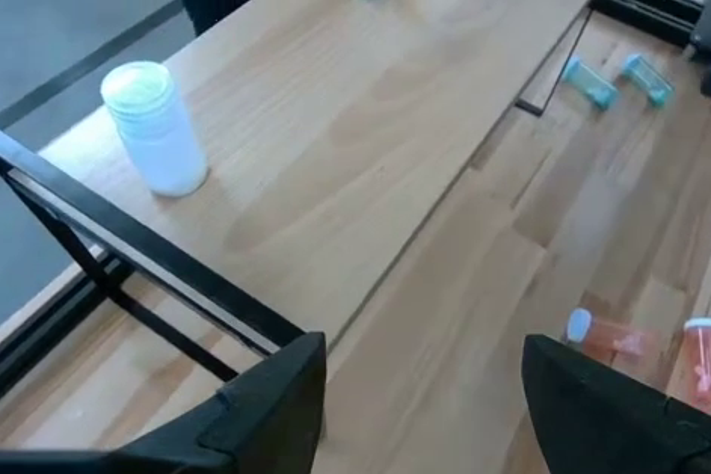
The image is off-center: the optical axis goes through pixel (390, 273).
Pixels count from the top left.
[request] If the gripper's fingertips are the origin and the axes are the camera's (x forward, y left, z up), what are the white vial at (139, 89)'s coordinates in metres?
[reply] (0.107, 0.122, 0.101)
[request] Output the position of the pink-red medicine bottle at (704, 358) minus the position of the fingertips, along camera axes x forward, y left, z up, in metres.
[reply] (0.273, -0.238, -0.049)
